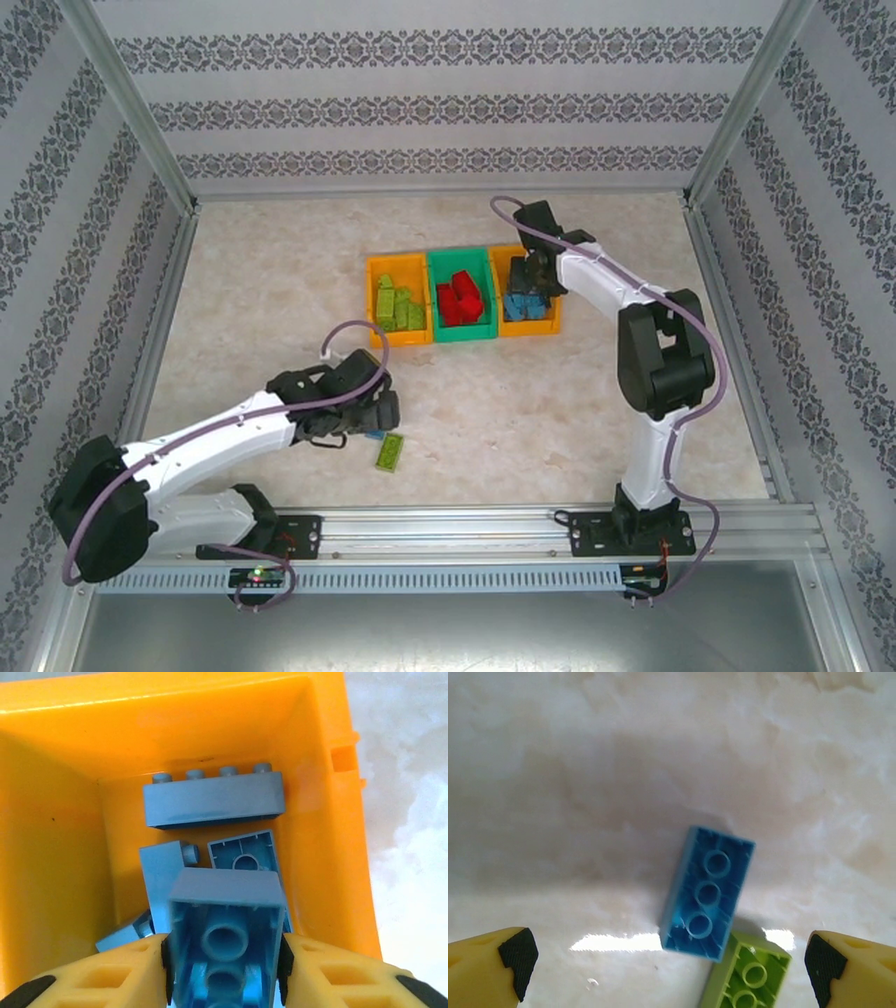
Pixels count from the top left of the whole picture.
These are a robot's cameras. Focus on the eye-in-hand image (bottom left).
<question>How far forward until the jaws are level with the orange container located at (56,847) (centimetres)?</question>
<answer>Approx. 3.4 cm</answer>
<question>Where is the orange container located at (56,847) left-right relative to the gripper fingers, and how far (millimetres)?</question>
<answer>Left 71 mm</answer>
